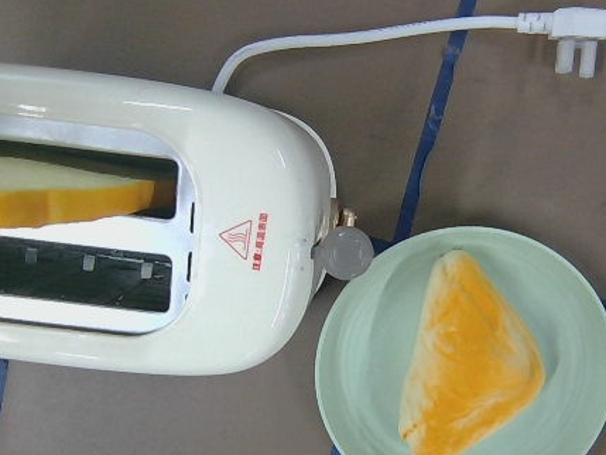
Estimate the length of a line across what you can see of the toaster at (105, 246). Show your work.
True size ≈ 13.0 cm
Edge pixels: (93, 368), (124, 78)
Size in pixels = √((124 − 93)² + (368 − 78)²) = 292 px
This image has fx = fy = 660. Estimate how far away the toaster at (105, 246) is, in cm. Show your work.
Depth = focal length × true size ÷ size in pixels = 660 × 13.0 ÷ 292 = 29.4 cm
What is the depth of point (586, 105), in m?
0.422
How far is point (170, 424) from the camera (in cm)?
47.0
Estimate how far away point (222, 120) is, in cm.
27.5
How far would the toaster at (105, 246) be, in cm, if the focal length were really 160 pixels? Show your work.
Depth = focal length × true size ÷ size in pixels = 160 × 13.0 ÷ 292 = 7.1 cm
